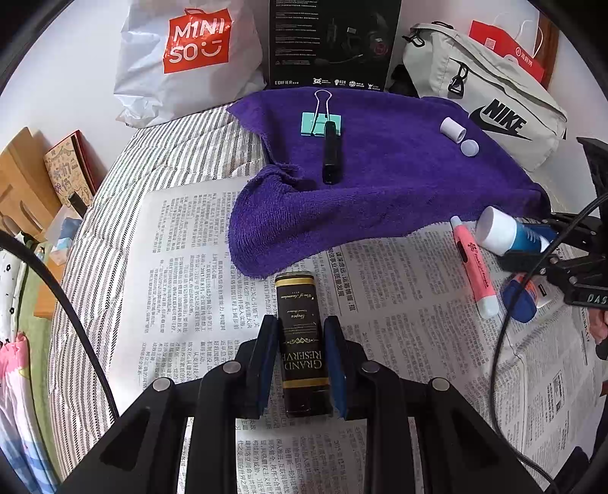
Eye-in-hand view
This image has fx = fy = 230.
pixel (410, 132) distance to camera:
24.7 cm
pixel (474, 371) distance to camera:
10.6 cm
pixel (398, 284) distance to camera:
14.2 cm
pixel (350, 288) distance to camera:
14.0 cm
pixel (342, 95) distance to camera:
23.9 cm
